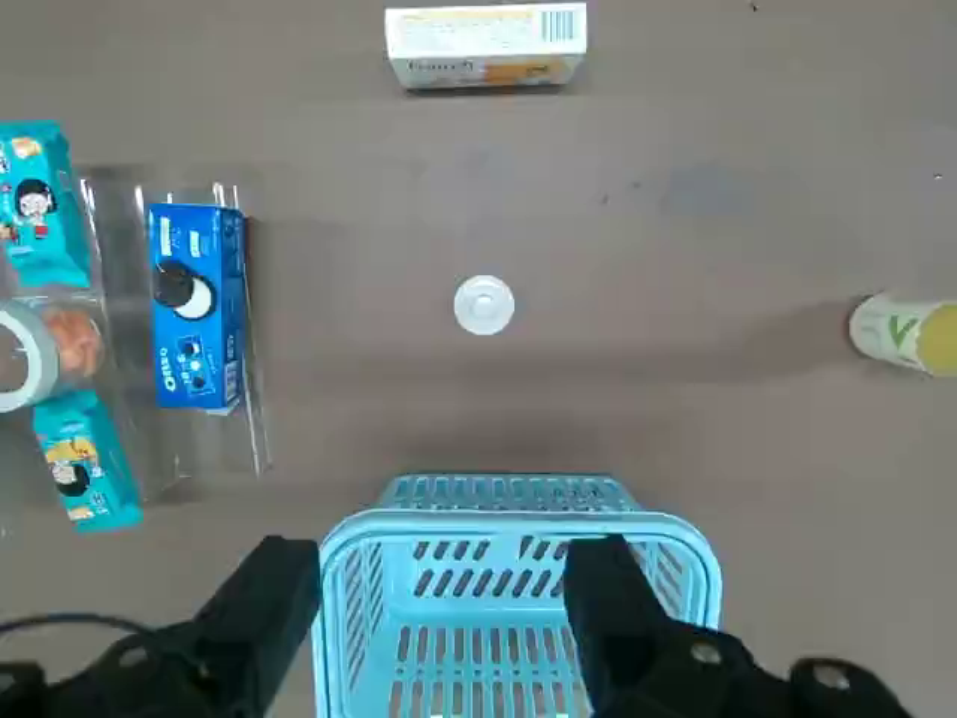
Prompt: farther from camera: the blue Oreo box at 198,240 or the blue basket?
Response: blue basket

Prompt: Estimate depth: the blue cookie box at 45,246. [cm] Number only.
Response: 43.7

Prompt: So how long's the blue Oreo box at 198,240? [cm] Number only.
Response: 17.2

